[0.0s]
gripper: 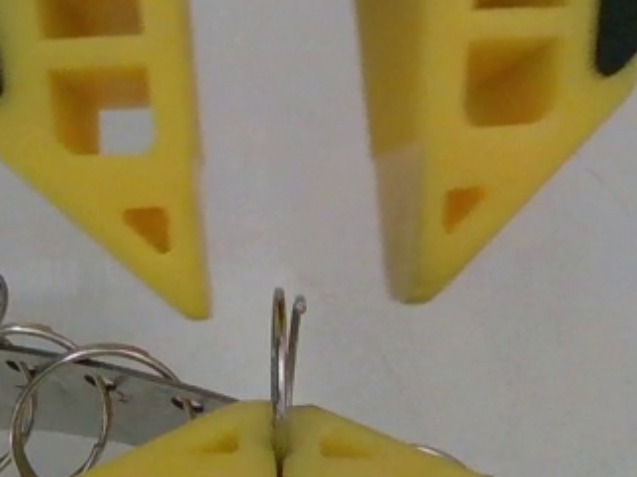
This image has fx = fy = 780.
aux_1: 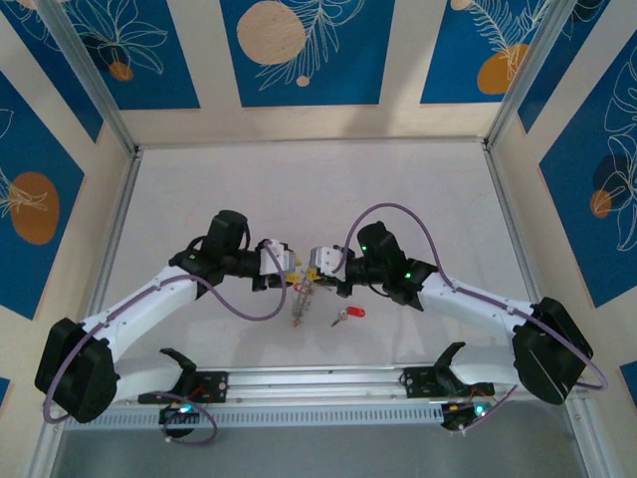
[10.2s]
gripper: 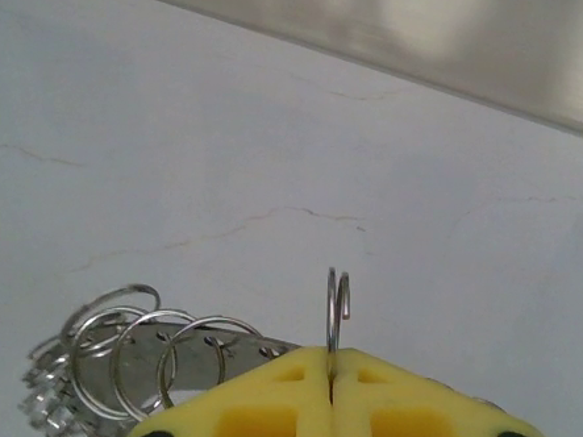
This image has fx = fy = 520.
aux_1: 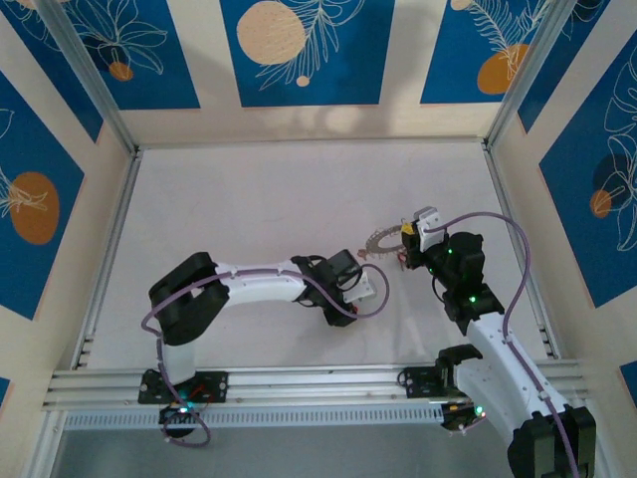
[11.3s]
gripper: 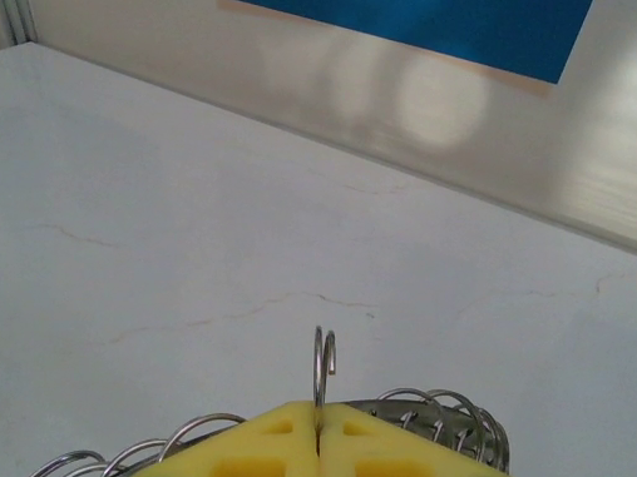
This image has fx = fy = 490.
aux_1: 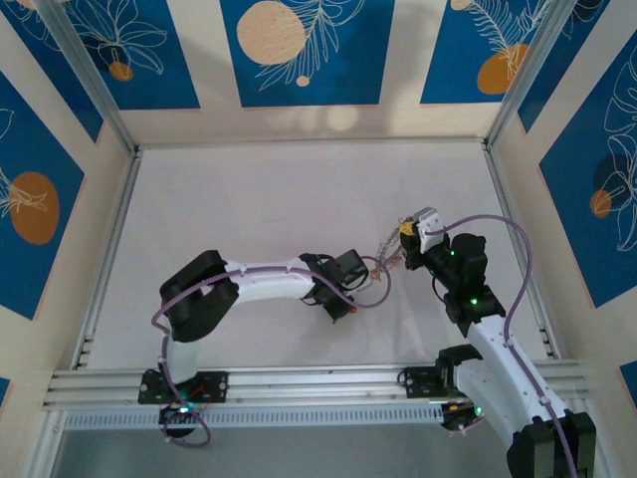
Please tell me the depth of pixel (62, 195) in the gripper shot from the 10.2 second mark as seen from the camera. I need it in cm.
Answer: Approximately 40.0 centimeters.
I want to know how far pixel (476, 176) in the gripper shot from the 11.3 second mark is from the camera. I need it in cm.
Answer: Somewhere near 57.1 centimeters.
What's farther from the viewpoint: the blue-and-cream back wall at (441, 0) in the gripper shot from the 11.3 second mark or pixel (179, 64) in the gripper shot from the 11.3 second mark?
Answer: The farther one is pixel (179, 64) in the gripper shot from the 11.3 second mark.
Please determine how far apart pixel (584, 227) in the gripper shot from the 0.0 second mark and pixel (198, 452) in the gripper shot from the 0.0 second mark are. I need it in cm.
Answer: It's about 30.3 centimeters.
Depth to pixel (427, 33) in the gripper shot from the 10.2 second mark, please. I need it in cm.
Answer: Looks like 53.4 centimeters.
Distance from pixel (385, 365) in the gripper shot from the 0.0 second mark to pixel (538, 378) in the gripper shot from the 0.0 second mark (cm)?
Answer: They're about 6.1 centimeters apart.
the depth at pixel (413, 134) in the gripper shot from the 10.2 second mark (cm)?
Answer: Pixel (413, 134) in the gripper shot from the 10.2 second mark sits about 47.2 centimeters away.
